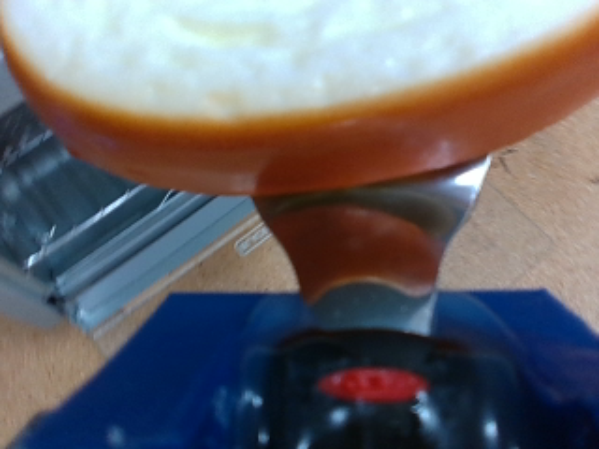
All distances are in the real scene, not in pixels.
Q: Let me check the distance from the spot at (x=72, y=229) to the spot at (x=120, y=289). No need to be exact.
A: 6 cm
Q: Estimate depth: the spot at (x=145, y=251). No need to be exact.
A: 39 cm
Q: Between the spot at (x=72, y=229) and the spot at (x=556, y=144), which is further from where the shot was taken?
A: the spot at (x=556, y=144)
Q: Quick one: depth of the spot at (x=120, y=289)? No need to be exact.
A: 38 cm
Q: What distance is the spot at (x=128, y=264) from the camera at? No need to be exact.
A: 38 cm
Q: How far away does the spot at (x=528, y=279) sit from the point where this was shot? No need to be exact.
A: 44 cm
